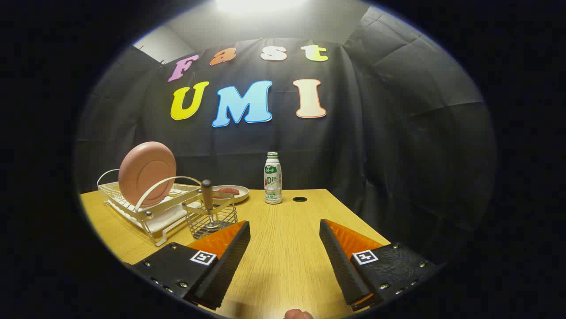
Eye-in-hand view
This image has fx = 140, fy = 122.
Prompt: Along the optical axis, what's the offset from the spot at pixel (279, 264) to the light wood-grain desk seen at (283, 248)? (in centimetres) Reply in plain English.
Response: Depth-wise, the light wood-grain desk seen at (283, 248) exceeds the spot at pixel (279, 264) by 5.0 cm.

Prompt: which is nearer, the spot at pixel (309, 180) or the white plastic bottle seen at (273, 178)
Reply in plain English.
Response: Of the spot at pixel (309, 180) and the white plastic bottle seen at (273, 178), the camera is closer to the white plastic bottle seen at (273, 178).

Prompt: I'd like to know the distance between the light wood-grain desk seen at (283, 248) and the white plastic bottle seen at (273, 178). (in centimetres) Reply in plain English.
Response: Taking depth into account, the light wood-grain desk seen at (283, 248) and the white plastic bottle seen at (273, 178) are 27.6 cm apart.

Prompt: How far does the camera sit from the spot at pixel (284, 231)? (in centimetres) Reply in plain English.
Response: Seen from the camera, the spot at pixel (284, 231) lies at a depth of 28.2 cm.

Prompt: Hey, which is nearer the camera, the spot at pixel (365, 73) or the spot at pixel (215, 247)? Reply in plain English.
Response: In this photo, of the spot at pixel (365, 73) and the spot at pixel (215, 247), the one closer to the camera is the spot at pixel (215, 247).

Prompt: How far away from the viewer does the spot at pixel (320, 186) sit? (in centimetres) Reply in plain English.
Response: The distance between the lens and the spot at pixel (320, 186) is 71.8 cm.

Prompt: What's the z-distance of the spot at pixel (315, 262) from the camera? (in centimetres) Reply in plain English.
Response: The spot at pixel (315, 262) has a depth from the camera of 16.8 cm.

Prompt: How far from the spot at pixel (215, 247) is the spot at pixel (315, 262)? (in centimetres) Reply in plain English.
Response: distance from the spot at pixel (315, 262) to the spot at pixel (215, 247) is roughly 16.0 cm

